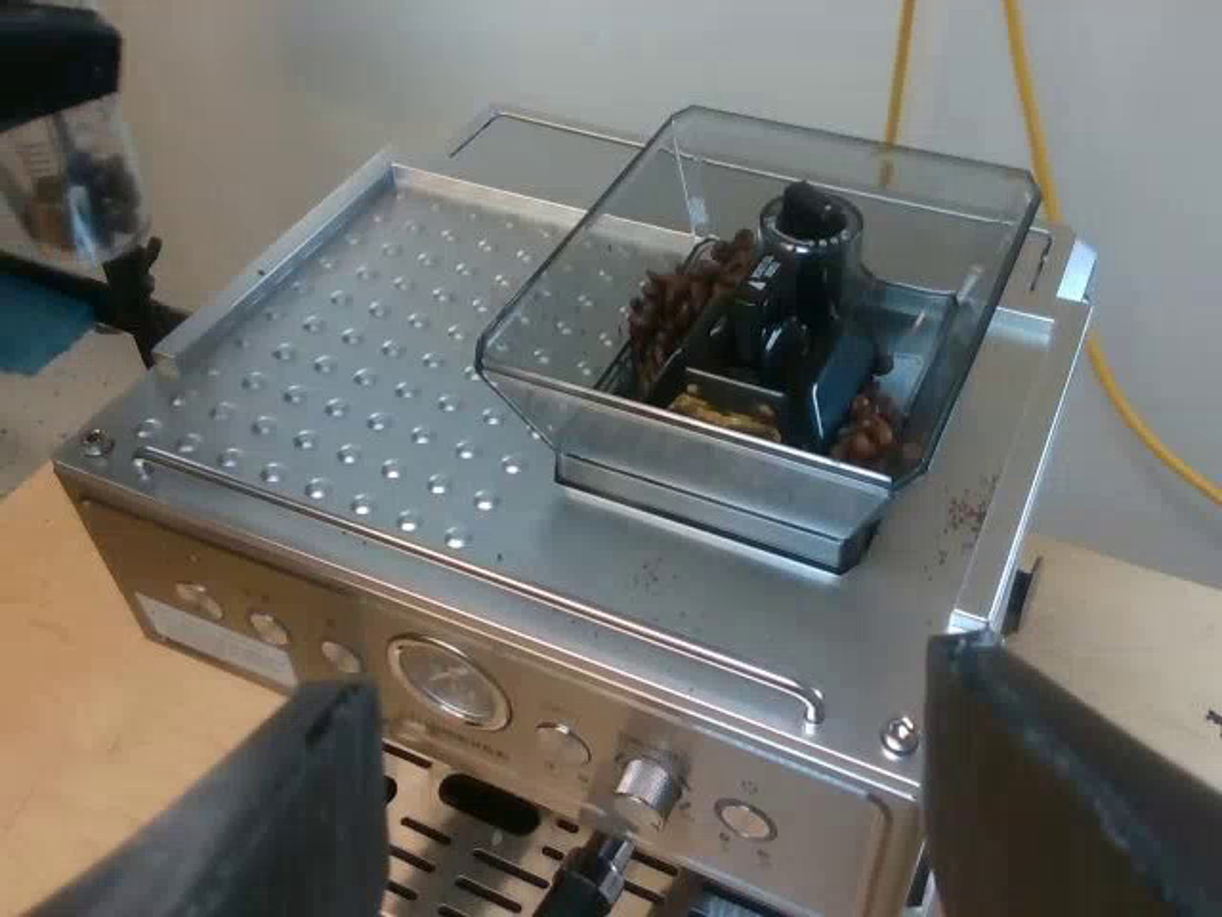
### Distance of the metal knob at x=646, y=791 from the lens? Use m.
0.353m

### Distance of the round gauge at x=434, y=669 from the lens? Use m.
0.380m

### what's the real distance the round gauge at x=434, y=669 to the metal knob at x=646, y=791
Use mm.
80mm

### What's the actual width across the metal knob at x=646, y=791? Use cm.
1.8cm

